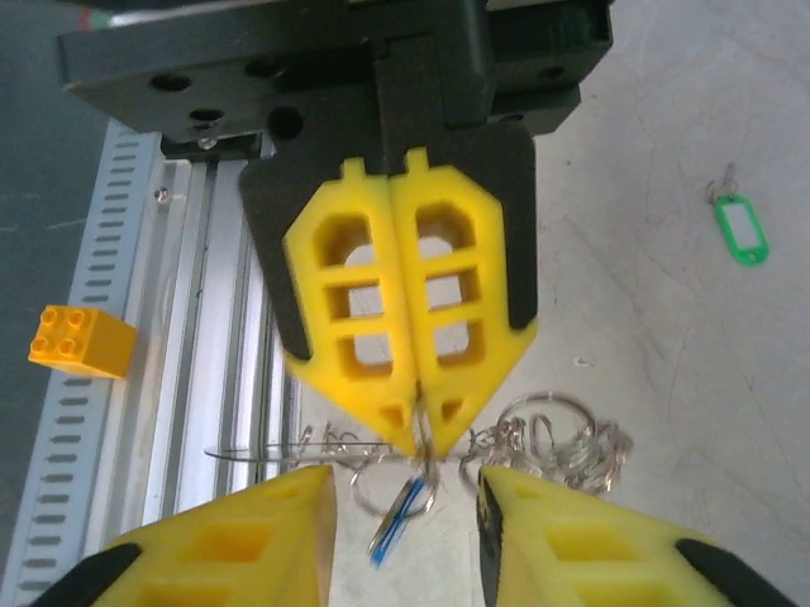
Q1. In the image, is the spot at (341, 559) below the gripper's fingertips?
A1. yes

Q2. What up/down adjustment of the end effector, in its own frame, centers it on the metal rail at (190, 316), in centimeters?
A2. down by 7.2 cm

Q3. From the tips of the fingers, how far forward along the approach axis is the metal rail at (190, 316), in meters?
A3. 0.208 m

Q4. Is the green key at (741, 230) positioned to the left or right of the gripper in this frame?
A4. right

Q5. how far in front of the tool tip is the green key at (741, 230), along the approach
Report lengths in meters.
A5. 0.226 m

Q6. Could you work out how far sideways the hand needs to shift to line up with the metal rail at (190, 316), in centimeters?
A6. left by 13.4 cm

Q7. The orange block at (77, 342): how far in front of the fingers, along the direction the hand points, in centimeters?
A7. 15.8 cm

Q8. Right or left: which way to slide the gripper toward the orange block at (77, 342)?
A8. left

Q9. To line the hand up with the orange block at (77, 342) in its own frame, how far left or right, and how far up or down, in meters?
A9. left by 0.173 m, then down by 0.061 m

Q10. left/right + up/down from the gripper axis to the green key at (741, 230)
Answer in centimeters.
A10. right by 20.8 cm, then down by 2.0 cm

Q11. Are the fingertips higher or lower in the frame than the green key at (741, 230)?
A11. lower

